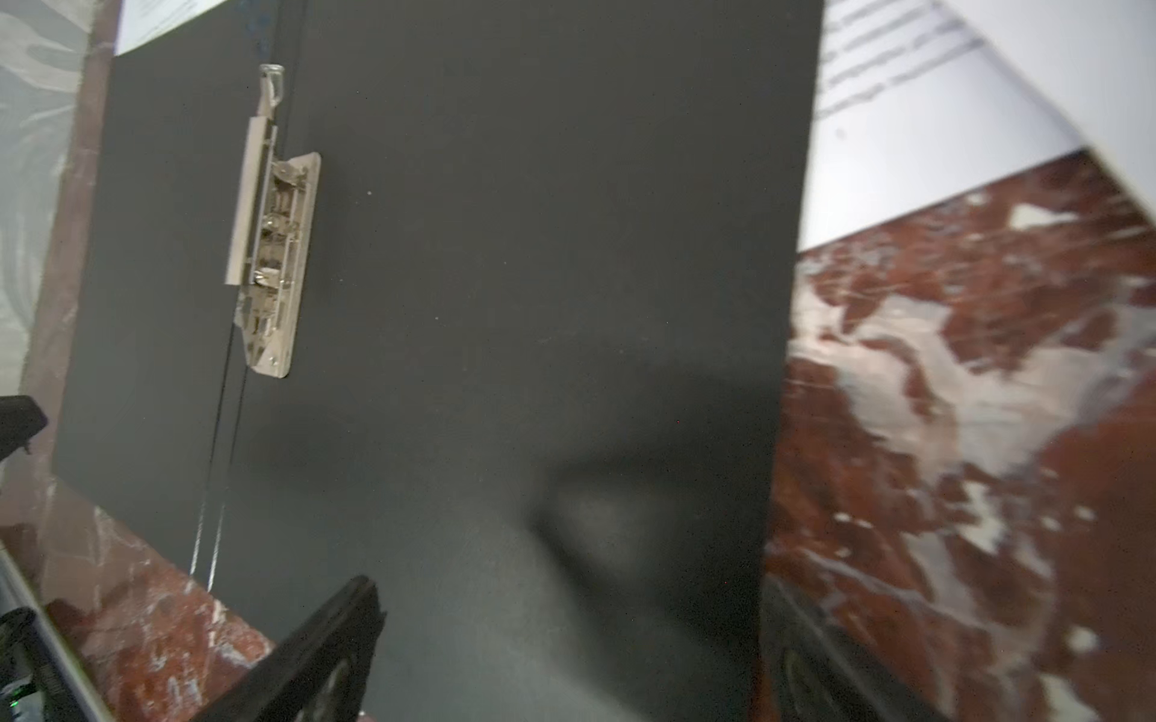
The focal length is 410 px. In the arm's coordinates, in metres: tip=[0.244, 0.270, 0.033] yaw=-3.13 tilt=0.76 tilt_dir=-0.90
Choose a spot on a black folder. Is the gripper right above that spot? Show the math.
Black folder: at (507, 444)
Spot straight below the gripper: (600, 564)
Offset right in the picture: about -0.032 m
Offset up in the picture: about 0.030 m
Picture right, in the arm's axes = (cos(yaw), sin(yaw)) = (cos(-3.13), sin(-3.13)) = (-1.000, -0.012)
Picture up, in the arm's axes = (-sin(yaw), cos(yaw)) = (0.012, -1.000)
Move = offset right * picture right + offset up * picture up = -0.032 * (-1.000, -0.012) + 0.030 * (0.012, -1.000) = (0.032, -0.030) m
Target = tip + move = (0.244, 0.270) + (0.032, -0.030) = (0.276, 0.240) m
Distance to move = sqrt(0.032^2 + (-0.030)^2) = 0.044 m
Lined up (within 0.02 m)? 0.044 >= 0.02, so no
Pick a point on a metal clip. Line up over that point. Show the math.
Metal clip: at (279, 184)
Spot straight below the gripper: (600, 564)
Offset right in the picture: about -0.160 m
Offset up in the picture: about 0.142 m
Picture right, in the arm's axes = (cos(yaw), sin(yaw)) = (cos(-3.13), sin(-3.13)) = (-1.000, -0.012)
Picture up, in the arm's axes = (-sin(yaw), cos(yaw)) = (0.012, -1.000)
Move = offset right * picture right + offset up * picture up = -0.160 * (-1.000, -0.012) + 0.142 * (0.012, -1.000) = (0.162, -0.140) m
Target = tip + move = (0.244, 0.270) + (0.162, -0.140) = (0.406, 0.130) m
Distance to move = sqrt(0.162^2 + (-0.140)^2) = 0.214 m
Lined up before the move (within 0.02 m)? 0.214 >= 0.02, so no
